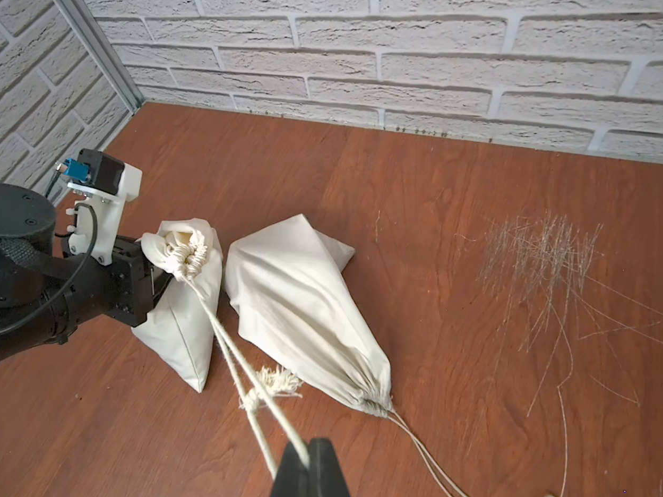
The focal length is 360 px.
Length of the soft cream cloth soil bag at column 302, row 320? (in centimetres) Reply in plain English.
Estimated 19.0 centimeters.

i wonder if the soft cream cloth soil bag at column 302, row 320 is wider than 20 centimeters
no

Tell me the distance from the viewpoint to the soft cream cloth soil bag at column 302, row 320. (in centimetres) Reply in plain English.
Its depth is about 38.8 centimeters.

